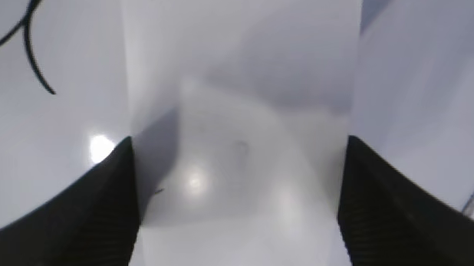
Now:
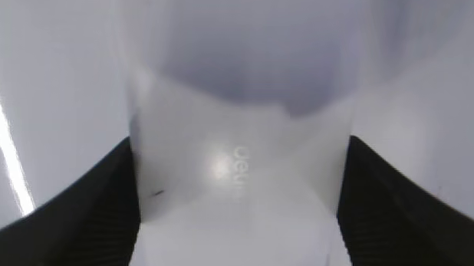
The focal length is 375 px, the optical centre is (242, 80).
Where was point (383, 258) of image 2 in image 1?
on the gripper
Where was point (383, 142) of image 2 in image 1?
out of view
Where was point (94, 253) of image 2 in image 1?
on the gripper
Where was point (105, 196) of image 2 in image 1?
on the gripper
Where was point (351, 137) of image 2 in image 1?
on the gripper
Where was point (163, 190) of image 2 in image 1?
moved
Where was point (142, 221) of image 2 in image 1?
moved
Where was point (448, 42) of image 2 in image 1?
out of view
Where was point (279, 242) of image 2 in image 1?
out of view
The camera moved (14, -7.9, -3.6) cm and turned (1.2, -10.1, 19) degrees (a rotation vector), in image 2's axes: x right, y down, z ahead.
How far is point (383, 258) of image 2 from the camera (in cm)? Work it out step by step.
Same point in image 1: it moves with the camera, so can't triangulate
Depth by eye ≈ 8.5 cm
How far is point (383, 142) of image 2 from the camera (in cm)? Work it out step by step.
Same point in image 1: out of view, so can't triangulate
Depth by eye ≈ 20.0 cm
